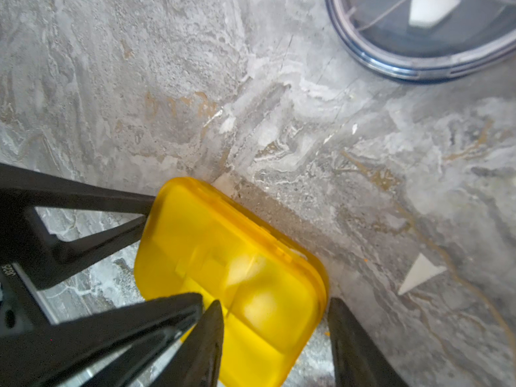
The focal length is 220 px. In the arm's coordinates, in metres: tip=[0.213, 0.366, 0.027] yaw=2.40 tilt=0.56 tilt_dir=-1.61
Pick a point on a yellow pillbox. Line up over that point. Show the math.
Yellow pillbox: pixel (236, 265)
Going straight down, the gripper lands at: (281, 312)
Error right in the image ≈ -0.022 m
Error up in the image ≈ 0.017 m
Image right, in the arm's axes = (cos(yaw), sin(yaw)) = (cos(2.40), sin(2.40)) = (-0.737, 0.675)
Image up, in the arm's axes = (-sin(yaw), cos(yaw)) = (-0.675, -0.737)
Move = error right × image right + error up × image up = -0.022 × (-0.737, 0.675) + 0.017 × (-0.675, -0.737) = (0.005, -0.027) m
Target = tip + move = (0.213, 0.366) + (0.005, -0.027) = (0.218, 0.339) m
Distance to move = √(0.005² + (-0.027)²) = 0.027 m
Lined up before the move (within 0.02 m)? 0.027 ≥ 0.02, so no
